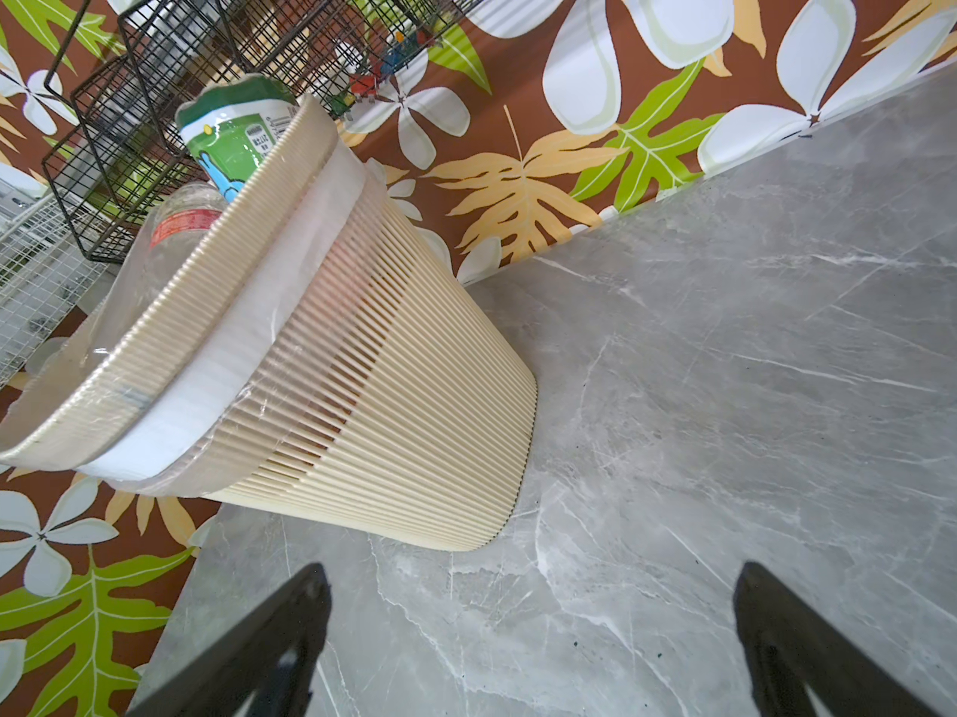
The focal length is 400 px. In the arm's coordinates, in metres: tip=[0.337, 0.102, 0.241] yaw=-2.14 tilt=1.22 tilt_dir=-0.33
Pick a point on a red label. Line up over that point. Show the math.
Red label: pixel (191, 220)
Going straight down, the gripper lands at: (730, 665)
Gap right in the image ~ -0.175 m
Gap up in the image ~ 0.178 m
Image right, in the arm's axes = (cos(yaw), sin(yaw)) = (cos(-2.14), sin(-2.14)) = (-0.539, -0.842)
Image up, in the arm's axes = (-sin(yaw), cos(yaw)) = (0.842, -0.539)
Move = gap right * image right + gap up * image up = -0.175 * (-0.539, -0.842) + 0.178 * (0.842, -0.539) = (0.244, 0.051) m
New position = tip + move = (0.337, 0.102) + (0.244, 0.051) = (0.581, 0.153) m
Length of the move = sqrt(0.244**2 + 0.051**2) = 0.249 m
Lined up to begin with (within 0.02 m)? 0.249 >= 0.02, so no
